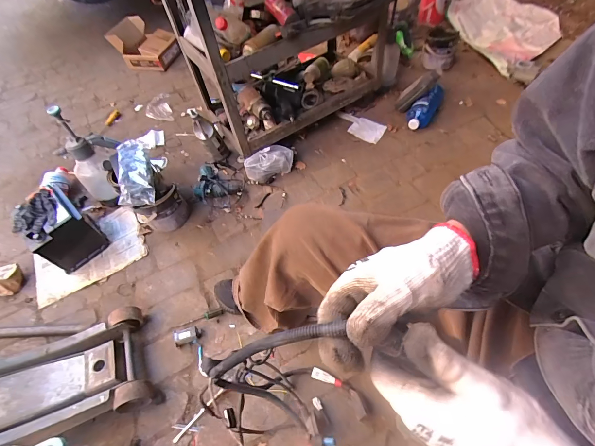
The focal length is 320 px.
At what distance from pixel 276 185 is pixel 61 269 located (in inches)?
30.48

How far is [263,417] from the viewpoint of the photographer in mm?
772

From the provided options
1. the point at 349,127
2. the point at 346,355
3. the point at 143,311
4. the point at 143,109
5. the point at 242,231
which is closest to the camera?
the point at 346,355

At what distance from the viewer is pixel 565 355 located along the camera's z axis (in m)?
0.218

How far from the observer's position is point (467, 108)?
137.7cm

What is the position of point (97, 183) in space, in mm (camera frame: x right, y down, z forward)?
(-694, -137, 1095)

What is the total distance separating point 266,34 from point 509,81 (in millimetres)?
1200

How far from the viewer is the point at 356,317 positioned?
0.223 metres

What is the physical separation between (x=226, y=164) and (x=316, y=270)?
2.629 ft

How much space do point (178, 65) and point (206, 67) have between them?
0.873 m

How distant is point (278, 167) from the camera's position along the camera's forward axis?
1.169m

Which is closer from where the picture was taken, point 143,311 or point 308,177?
point 143,311

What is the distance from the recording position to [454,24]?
5.846 ft

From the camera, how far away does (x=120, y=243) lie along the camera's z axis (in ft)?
3.610

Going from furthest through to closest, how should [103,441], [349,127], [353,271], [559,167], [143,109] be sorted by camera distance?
[143,109], [349,127], [103,441], [559,167], [353,271]

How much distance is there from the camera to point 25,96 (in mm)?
1536

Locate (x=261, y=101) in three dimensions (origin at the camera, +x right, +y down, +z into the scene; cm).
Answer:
(-12.9, -43.7, 113.6)

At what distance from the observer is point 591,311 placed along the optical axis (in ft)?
0.963

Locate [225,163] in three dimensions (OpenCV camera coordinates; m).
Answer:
(-0.276, -0.226, 1.208)

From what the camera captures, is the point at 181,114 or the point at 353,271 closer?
the point at 353,271

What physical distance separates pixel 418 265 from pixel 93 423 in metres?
0.939

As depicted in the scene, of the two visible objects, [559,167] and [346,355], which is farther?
[559,167]

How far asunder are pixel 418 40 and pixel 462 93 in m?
0.548
